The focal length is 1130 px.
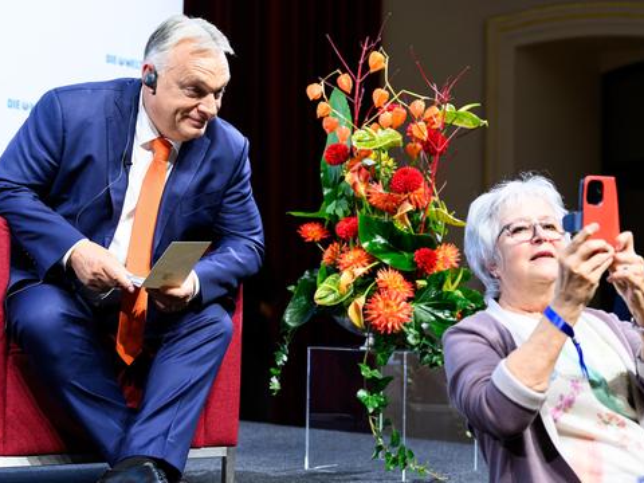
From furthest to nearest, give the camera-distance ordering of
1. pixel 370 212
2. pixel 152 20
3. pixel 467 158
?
pixel 467 158 > pixel 152 20 > pixel 370 212

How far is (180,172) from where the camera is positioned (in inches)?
114

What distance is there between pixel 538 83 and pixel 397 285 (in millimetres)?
3883

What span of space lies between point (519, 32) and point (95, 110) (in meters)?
3.99

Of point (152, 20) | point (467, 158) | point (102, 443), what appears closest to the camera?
point (102, 443)

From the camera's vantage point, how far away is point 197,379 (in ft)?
8.97

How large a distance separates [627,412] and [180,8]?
3.86m

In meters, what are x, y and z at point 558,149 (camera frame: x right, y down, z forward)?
(1.42, -0.55, 6.80)

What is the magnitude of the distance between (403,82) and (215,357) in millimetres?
3908

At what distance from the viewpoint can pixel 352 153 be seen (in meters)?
3.19

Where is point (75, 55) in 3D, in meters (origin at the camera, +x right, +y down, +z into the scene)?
(-1.01, -0.76, 4.61)

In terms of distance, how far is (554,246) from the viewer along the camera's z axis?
5.94 ft

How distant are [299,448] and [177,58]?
1.96 meters

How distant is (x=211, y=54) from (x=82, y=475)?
137cm

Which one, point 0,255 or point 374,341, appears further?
point 374,341

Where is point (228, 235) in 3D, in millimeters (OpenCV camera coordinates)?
(-250, -16, 3022)

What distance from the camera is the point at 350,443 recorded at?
3382mm

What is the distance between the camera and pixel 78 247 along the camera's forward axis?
8.67 ft

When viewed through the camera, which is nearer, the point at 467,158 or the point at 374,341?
the point at 374,341

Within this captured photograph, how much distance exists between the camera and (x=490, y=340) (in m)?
1.76

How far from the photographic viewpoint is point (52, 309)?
261 cm

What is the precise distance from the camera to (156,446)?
2.56m

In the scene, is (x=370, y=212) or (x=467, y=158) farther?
(x=467, y=158)
